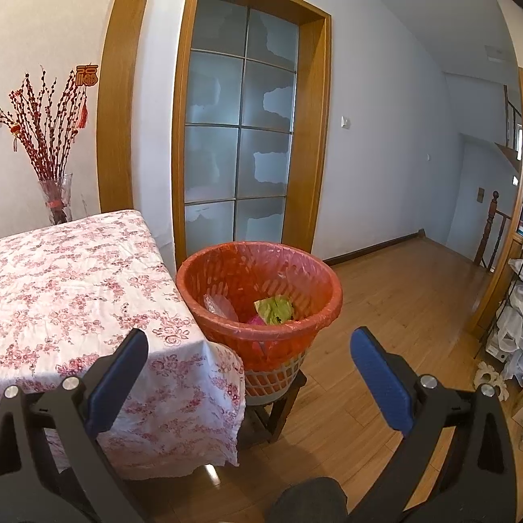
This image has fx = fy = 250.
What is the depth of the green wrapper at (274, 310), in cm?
55.6
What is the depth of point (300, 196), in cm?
177.4
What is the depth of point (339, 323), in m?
1.442
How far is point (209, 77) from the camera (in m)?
1.208
